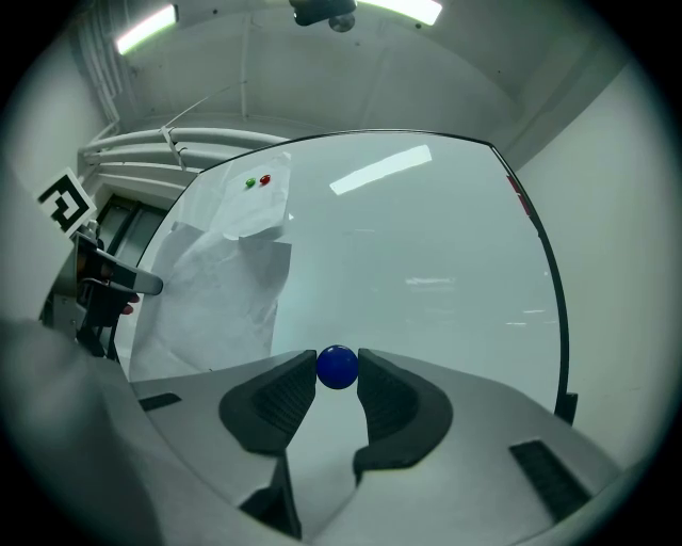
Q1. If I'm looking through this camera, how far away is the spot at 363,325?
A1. Close to 16.7cm.

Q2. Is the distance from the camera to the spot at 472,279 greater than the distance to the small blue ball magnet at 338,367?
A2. yes

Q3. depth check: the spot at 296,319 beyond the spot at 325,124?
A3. no

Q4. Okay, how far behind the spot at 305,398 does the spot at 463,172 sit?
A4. Depth difference is 15.6cm.

